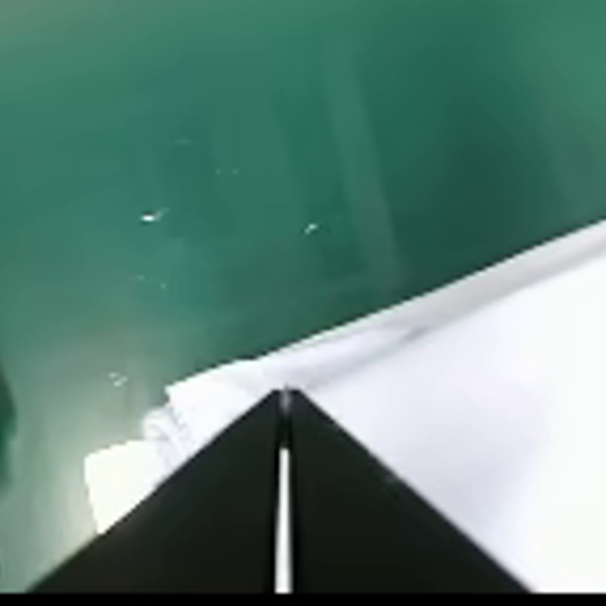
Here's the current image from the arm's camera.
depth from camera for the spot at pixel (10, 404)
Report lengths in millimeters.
Close to 492 millimeters.
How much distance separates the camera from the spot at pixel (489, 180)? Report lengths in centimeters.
50.3 centimeters or so.
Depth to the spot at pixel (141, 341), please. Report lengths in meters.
Looks like 0.493 meters.
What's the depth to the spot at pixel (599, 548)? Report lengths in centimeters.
About 43.6 centimeters from the camera.
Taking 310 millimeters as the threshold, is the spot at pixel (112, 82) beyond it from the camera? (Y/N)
Y
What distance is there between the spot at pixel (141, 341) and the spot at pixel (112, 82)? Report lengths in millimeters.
Approximately 141 millimeters.
